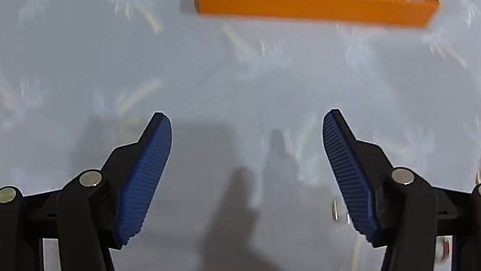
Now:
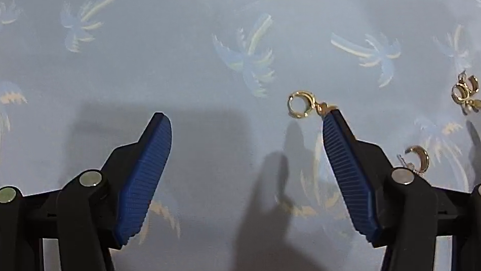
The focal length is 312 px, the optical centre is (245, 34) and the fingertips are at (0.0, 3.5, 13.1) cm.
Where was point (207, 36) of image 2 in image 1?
[254, 140]
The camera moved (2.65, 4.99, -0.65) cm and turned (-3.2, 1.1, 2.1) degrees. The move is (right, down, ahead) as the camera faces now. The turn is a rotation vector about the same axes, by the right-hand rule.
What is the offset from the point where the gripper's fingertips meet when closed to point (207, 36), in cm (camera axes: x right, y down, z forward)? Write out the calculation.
In image 1: (254, 140)
Lens distortion: small
With the camera's turn undone = (254, 140) rotated by (3.2, -1.1, -2.1) degrees = (251, 121)
Disparity in y = 121 - 36 = 85 px
Pixels from centre = 121 - 34 = 87 px
Depth = (focal length × move down - pixels from centre × move ahead) / disparity = (312 × 4.99 - 87 × (-0.65)) / 85 = (1556.88 - (-56.55)) / 85 = 1613.43 / 85 = 19.0 cm
Right of the camera = (x - centre x) × depth / focal length = (207 - 245) × 19.0 / 312 = -2.3 cm
Down from the camera = (y - centre y) × depth / focal length = (36 - 34) × 19.0 / 312 = 0.1 cm
Offset = (right, down, depth) - fingertips = (-2.3, 0.1, 19.0) - (0.0, 3.5, 13.1) = (-2.3, -3.4, 5.9) cm
Would the fingertips close on that exact spot? no
